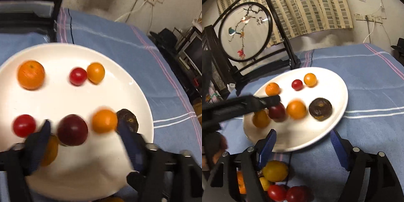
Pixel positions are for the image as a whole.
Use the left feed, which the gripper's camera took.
### What would you say the width of the dark red plum at x=73, y=130 is? [cm]
4

### how far is it the dark red plum at x=73, y=130 to the white plate at x=0, y=86
[cm]
12

